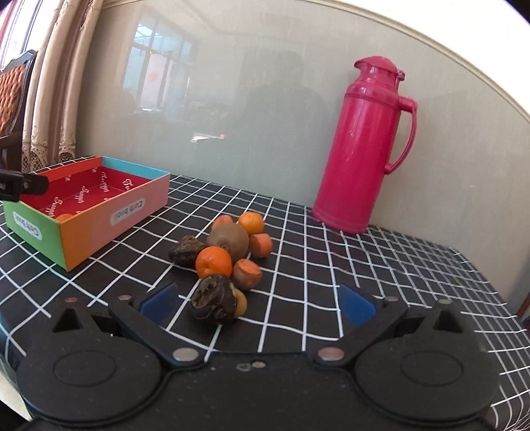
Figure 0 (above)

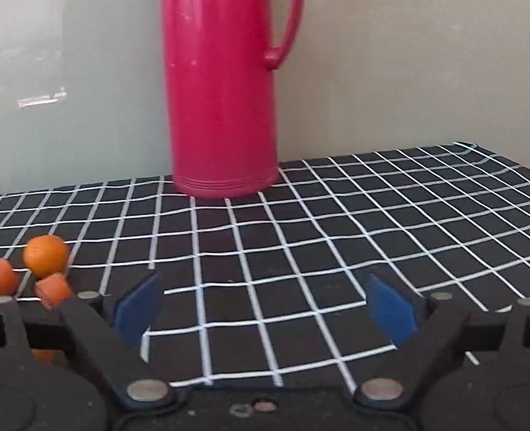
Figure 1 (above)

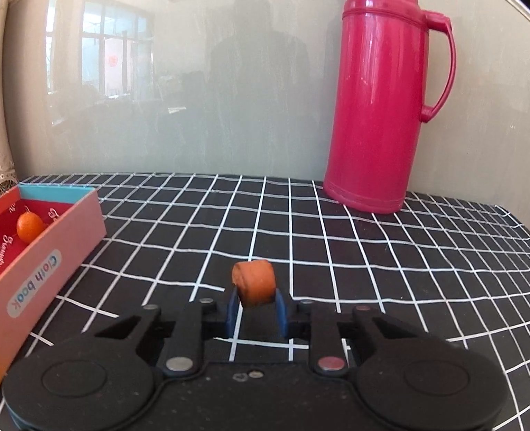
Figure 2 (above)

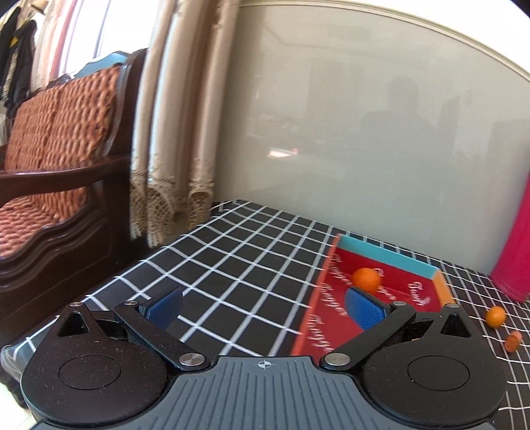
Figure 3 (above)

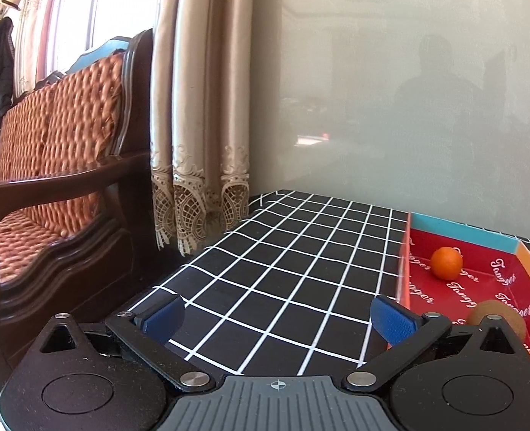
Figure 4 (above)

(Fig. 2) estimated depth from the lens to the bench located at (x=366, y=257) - 0.25 meters
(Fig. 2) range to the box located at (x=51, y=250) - 0.16 meters
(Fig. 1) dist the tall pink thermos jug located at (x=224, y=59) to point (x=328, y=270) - 0.25 meters
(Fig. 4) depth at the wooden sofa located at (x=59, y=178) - 0.40 meters
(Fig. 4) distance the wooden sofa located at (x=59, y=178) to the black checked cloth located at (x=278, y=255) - 0.41 meters
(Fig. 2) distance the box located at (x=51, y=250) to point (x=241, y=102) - 0.36 meters
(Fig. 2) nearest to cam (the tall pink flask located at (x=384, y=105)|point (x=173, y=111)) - the tall pink flask located at (x=384, y=105)
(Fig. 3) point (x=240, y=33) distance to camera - 0.50 meters
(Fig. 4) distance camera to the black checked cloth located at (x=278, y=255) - 0.33 meters
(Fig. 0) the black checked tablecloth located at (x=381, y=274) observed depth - 0.35 meters
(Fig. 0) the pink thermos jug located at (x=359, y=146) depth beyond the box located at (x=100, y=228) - 0.20 meters
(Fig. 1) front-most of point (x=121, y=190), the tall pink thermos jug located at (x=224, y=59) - the tall pink thermos jug located at (x=224, y=59)
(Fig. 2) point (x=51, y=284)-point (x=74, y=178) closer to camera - point (x=51, y=284)
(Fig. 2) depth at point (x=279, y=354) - 0.15 meters
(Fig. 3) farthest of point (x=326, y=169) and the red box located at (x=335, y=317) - point (x=326, y=169)
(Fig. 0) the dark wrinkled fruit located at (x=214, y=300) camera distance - 0.19 meters
